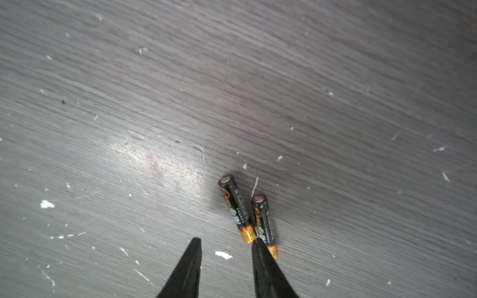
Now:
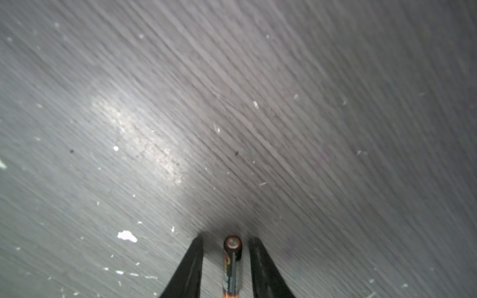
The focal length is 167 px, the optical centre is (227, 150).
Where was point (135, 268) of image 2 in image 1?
[67, 230]
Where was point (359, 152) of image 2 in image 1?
[142, 52]
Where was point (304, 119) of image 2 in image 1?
[86, 49]
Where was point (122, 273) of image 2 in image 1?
[63, 237]
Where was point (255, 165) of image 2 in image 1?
[81, 106]
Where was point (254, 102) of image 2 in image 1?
[48, 57]
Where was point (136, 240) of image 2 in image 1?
[54, 206]
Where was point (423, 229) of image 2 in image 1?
[250, 93]
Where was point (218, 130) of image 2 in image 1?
[43, 92]
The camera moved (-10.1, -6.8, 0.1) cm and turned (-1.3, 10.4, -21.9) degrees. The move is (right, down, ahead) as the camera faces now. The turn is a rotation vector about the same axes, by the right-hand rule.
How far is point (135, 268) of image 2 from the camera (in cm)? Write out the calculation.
Match in image 1: (67, 230)
Lens distortion: small, but non-square pixels can throw off triangulation
Depth by eye ≈ 10.3 cm
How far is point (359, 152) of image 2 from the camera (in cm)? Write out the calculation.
Match in image 1: (142, 52)
Lens distortion: small, but non-square pixels can throw off triangulation
Depth by eye ≈ 7.9 cm
